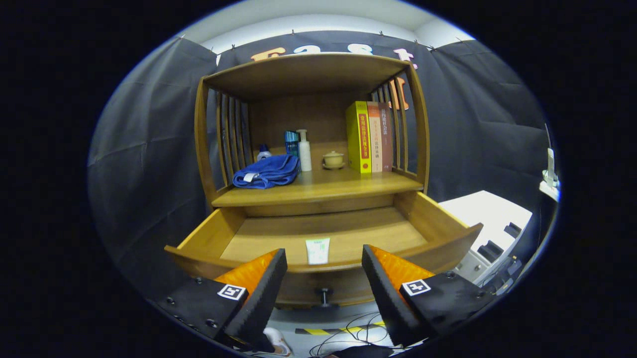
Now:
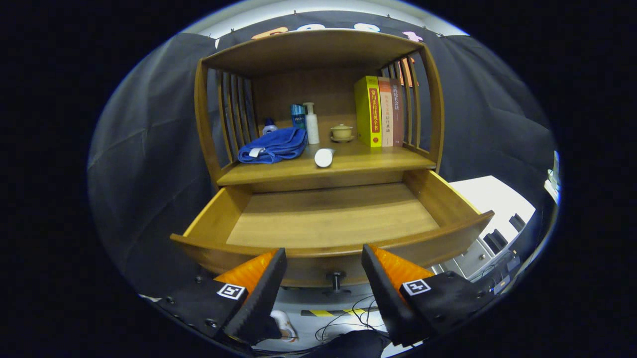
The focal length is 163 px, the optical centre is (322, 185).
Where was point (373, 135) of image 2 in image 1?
[363, 161]
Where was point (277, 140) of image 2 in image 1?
[271, 166]
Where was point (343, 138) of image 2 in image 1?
[335, 166]
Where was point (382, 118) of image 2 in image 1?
[372, 144]
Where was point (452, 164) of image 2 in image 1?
[444, 183]
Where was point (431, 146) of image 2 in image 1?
[418, 168]
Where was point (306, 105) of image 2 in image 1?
[299, 132]
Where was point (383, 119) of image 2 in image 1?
[373, 145]
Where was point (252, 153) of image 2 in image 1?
[246, 178]
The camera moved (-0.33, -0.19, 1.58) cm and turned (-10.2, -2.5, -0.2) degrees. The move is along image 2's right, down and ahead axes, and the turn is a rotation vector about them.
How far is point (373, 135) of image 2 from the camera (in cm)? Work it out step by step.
In image 1: (363, 161)
Lens distortion: too large to triangulate
Depth ~ 46.0 cm
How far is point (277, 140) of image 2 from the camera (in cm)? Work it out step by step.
In image 1: (271, 166)
Lens distortion: too large to triangulate
Depth ~ 41.5 cm
